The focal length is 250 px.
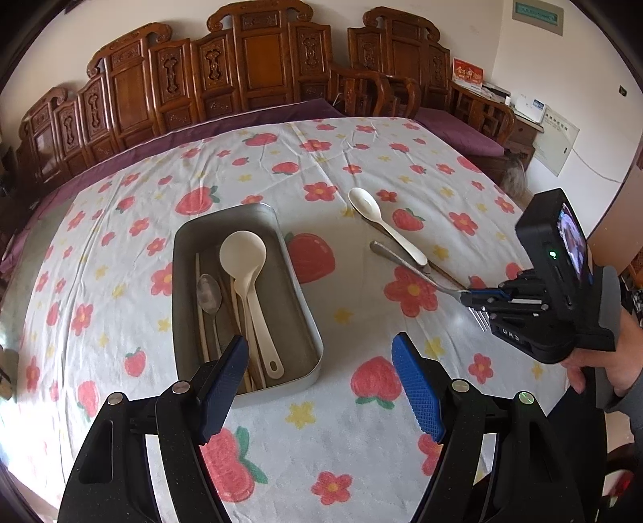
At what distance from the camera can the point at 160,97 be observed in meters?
0.780

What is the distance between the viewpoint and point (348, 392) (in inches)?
8.21

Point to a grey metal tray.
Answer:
(296, 291)

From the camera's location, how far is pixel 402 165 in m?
0.447

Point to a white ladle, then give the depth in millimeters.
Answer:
(243,258), 270 millimeters

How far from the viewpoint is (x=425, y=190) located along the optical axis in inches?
15.73

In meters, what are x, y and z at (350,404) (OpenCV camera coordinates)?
(0.026, 0.119, 0.201)

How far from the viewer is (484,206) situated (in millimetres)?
387

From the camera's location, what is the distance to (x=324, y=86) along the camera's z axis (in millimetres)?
1001

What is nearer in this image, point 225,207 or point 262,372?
point 262,372

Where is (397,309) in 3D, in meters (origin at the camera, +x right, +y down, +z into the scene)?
(0.084, 0.039, 0.260)

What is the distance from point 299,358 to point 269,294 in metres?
0.079

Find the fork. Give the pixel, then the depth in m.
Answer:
(406,262), 0.297 m

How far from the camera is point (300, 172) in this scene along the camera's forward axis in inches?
16.29

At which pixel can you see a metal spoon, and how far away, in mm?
[209, 296], 243 mm

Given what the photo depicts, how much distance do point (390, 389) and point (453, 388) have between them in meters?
0.154

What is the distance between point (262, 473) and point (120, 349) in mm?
214

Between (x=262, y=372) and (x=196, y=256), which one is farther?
(x=196, y=256)

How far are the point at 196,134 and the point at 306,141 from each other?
0.654 meters

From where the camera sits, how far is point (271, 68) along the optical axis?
0.876 m

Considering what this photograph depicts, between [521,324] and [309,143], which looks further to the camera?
[309,143]
